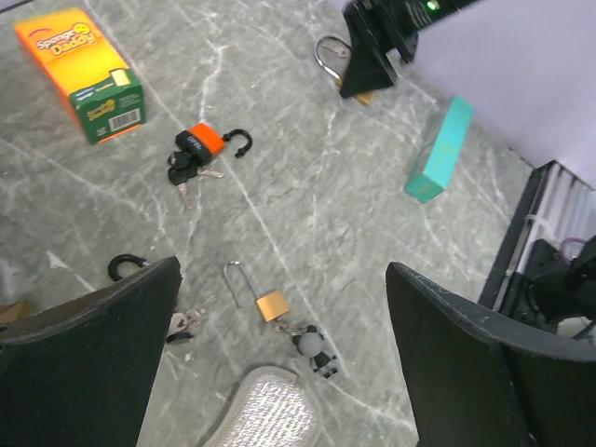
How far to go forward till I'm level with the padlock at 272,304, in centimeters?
Still 10.5 cm.
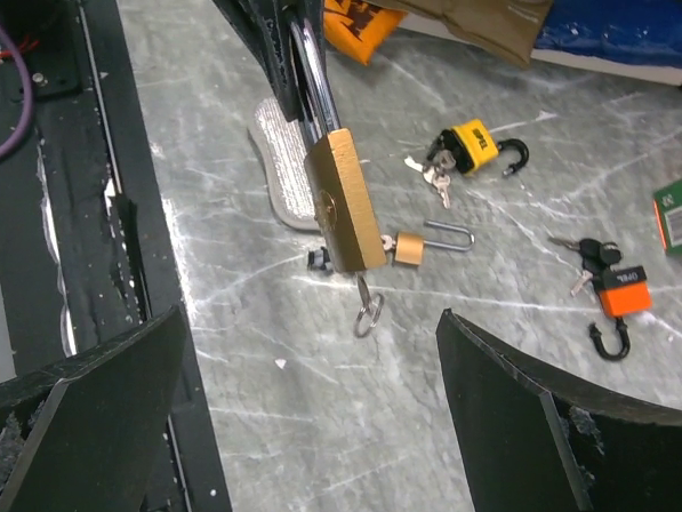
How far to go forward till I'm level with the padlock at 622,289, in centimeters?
Still 17.9 cm.
